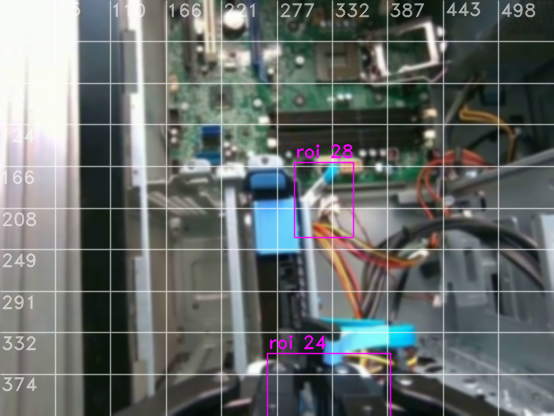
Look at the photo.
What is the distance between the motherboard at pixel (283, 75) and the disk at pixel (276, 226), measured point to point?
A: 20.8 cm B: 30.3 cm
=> A
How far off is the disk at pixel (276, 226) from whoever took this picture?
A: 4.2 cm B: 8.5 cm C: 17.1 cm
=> C
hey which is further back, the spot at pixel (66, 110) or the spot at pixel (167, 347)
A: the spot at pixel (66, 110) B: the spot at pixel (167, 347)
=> A
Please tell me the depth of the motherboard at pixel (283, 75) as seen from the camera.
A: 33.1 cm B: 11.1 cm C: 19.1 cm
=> A
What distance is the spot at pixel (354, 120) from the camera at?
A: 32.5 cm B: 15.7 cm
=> A
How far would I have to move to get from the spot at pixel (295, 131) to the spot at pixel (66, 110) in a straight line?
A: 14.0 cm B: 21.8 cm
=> B
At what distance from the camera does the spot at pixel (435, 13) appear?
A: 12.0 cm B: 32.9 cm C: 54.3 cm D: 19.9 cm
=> B
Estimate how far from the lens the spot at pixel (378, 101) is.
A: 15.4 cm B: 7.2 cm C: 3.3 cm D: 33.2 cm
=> D
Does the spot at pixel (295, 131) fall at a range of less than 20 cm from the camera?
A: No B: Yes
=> A
